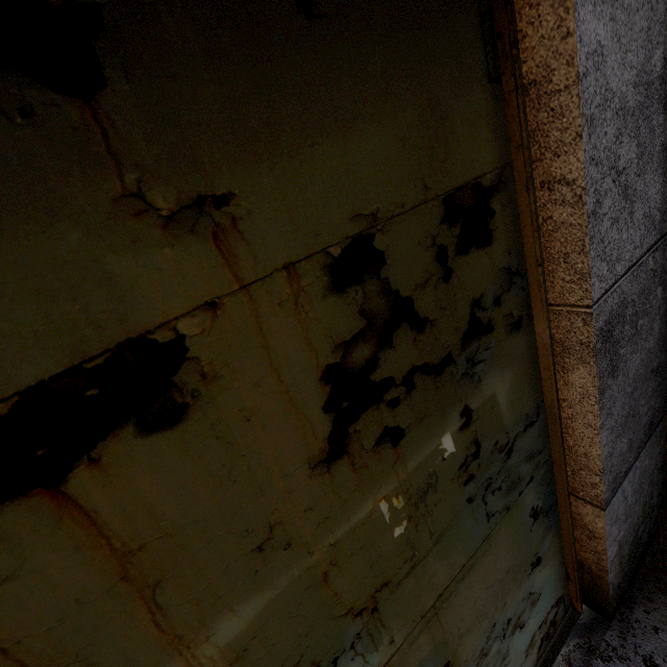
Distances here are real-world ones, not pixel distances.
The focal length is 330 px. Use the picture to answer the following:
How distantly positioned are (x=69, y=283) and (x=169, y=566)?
718mm

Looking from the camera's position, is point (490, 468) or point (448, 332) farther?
point (490, 468)

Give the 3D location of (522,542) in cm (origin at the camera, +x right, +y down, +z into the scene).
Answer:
(108, 120, 191)

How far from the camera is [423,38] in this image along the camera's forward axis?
1037mm

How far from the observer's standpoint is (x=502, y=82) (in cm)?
126

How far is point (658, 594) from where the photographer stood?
2424mm

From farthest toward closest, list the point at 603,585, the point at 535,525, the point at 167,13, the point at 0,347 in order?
the point at 603,585 > the point at 535,525 > the point at 167,13 > the point at 0,347

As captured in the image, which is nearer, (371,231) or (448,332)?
(371,231)

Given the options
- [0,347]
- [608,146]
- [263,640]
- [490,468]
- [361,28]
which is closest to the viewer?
[0,347]

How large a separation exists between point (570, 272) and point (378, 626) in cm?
168

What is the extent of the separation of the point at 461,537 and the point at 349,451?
0.89 meters

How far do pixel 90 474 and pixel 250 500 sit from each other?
40 centimetres

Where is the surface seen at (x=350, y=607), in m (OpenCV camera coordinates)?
(0.06, 1.00, 1.22)

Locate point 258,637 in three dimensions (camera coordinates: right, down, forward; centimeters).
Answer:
(-23, 93, 102)

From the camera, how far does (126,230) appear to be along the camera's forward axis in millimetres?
696

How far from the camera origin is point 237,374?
0.87m

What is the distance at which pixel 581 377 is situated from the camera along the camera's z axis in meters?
1.66

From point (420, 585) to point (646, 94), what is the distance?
7.70ft

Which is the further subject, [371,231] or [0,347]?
[371,231]

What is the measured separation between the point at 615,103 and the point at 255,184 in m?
1.49

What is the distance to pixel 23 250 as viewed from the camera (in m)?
0.62

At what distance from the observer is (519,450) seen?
1739 mm

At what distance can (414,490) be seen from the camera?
1.32 meters
